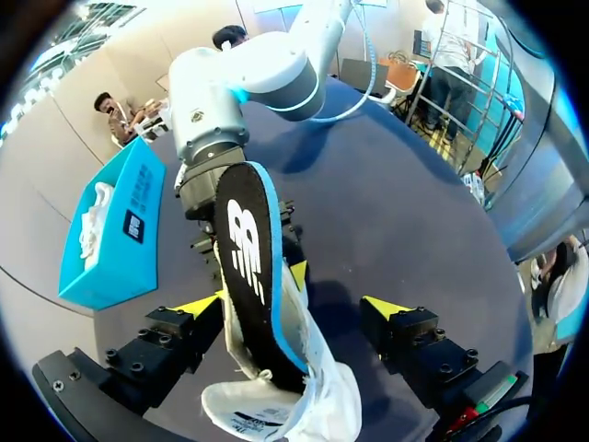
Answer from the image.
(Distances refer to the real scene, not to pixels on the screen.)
Straight-line distance, pixel [390, 207] to pixel [412, 81]: 61.5 inches.
Of pixel [211, 174] and pixel [180, 99], the one nearer the lens is pixel [211, 174].
Checking pixel [390, 207] against pixel [245, 75], the one with less depth is pixel [245, 75].
A string stretched from pixel [180, 99] to pixel [328, 155] would measure 11.2 inches.
